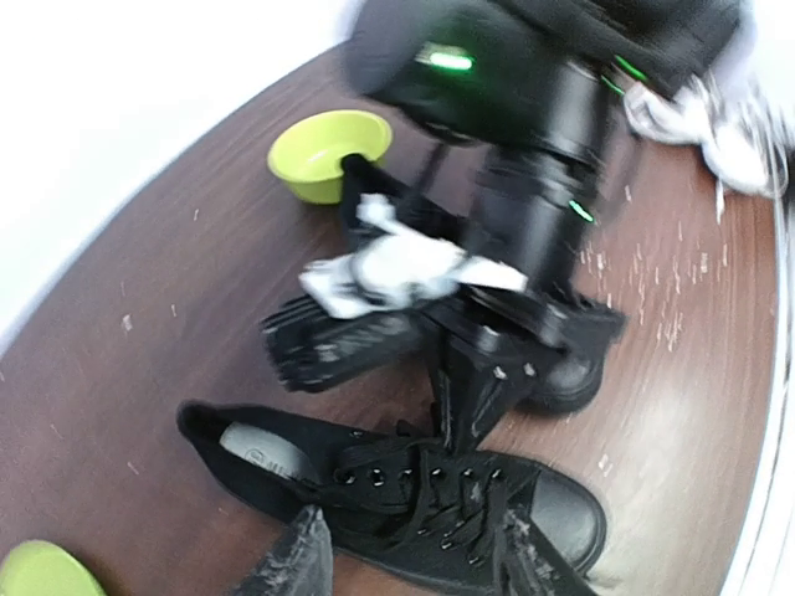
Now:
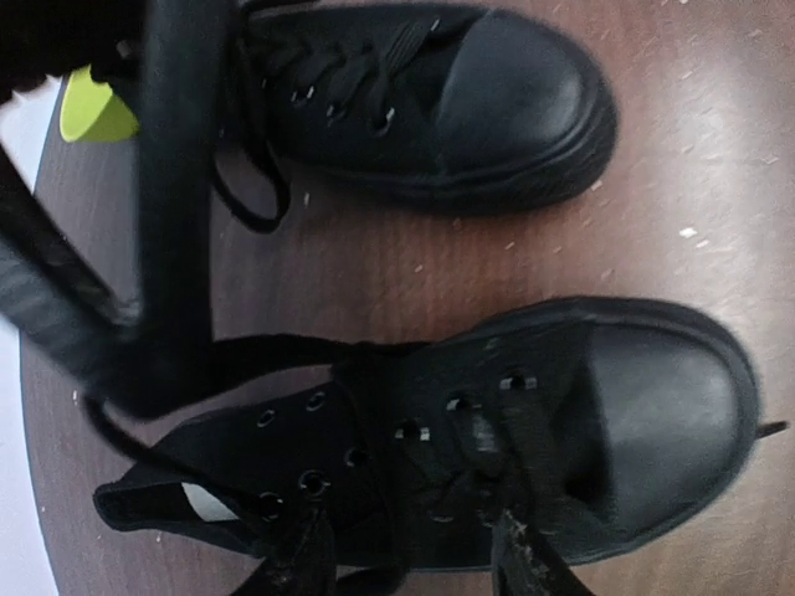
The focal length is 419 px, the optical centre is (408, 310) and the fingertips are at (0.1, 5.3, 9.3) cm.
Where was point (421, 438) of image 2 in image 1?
[444, 481]
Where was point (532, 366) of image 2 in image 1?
[509, 473]
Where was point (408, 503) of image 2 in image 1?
[419, 511]
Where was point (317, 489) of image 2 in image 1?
[377, 481]
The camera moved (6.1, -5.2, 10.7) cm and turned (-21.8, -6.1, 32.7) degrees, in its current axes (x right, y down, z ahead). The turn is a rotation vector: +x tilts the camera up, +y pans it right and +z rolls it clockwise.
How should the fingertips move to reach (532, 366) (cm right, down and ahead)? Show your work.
Same point in image 1: (509, 473)
Lens distortion: too large to triangulate
Estimated depth ≈ 10.4 cm
Right of the camera = (x - centre x) * depth / focal length = (532 - 408) * 10.4 / 419 = 3.1 cm
Down from the camera = (y - centre y) * depth / focal length = (366 - 310) * 10.4 / 419 = 1.4 cm
Offset = (right, down, depth) - fingertips = (3.1, 1.4, 10.4) - (0.1, 5.3, 9.3) = (3.0, -3.9, 1.1) cm
If I closed now, would that point be between the fingertips? no
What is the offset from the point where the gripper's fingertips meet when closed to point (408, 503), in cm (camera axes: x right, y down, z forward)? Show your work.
Same point in image 1: (419, 511)
Lens distortion: large, but it mostly cancels out here
Corrected for the turn = (419, 511) rotated by (21.8, 6.1, -32.7) degrees = (516, 301)
Disparity in y = 301 - 503 = -202 px
Pixels from centre = 301 - 310 = -9 px
Depth = (focal length * move down - pixels from centre * move ahead) / disparity = (419 * (-5.2) - (-9) * 10.7) / (-202) = (-2178.8 - (-96.3)) / (-202) = -2082.5 / (-202) = 10.3 cm
Right of the camera ≈ 0.0 cm
Down from the camera ≈ 5.1 cm
Offset = (right, down, depth) - fingertips = (0.0, 5.1, 10.3) - (0.1, 5.3, 9.3) = (-0.1, -0.2, 1.0) cm
If I closed now, would that point be between the fingertips? maybe
